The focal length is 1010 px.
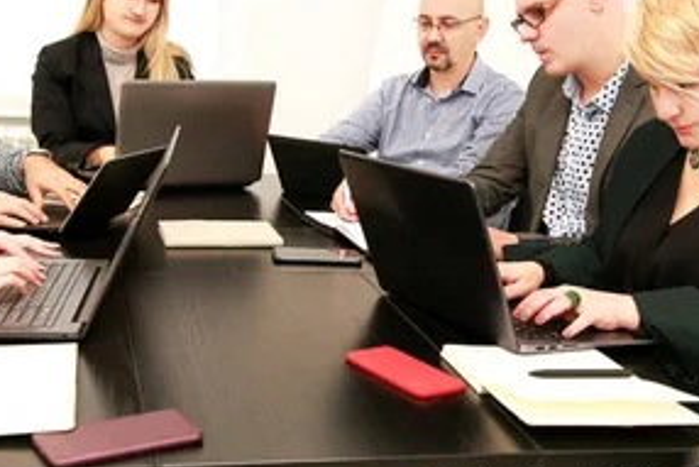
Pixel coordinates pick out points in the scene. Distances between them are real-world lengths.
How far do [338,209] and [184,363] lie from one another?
0.96m

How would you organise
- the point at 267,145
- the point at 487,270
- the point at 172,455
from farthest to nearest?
the point at 267,145 > the point at 487,270 > the point at 172,455

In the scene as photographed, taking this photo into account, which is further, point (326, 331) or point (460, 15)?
point (460, 15)

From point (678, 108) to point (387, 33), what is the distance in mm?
2317

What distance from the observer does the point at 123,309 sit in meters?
1.40

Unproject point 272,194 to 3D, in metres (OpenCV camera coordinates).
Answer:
(-0.19, -0.09, 2.44)

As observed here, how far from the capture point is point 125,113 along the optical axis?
6.93ft

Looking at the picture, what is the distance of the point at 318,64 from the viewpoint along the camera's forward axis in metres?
3.90

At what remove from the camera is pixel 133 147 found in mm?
2134

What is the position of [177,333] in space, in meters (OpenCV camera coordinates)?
(-0.23, 0.13, 1.30)

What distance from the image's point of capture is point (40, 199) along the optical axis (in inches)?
81.4

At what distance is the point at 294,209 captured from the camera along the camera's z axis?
2.25 metres

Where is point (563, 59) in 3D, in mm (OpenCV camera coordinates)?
(439, -358, 2140)

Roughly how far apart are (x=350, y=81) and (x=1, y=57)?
131 cm

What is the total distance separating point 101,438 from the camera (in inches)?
37.1

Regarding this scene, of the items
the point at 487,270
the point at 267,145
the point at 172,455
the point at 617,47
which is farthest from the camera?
the point at 267,145

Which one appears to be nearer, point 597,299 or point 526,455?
point 526,455

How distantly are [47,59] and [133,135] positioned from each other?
0.85 metres

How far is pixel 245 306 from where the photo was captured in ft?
4.76

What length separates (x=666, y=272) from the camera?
5.12 feet

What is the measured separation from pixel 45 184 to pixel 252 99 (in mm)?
515

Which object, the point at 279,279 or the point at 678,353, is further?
the point at 279,279

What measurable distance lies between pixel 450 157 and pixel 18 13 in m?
1.77
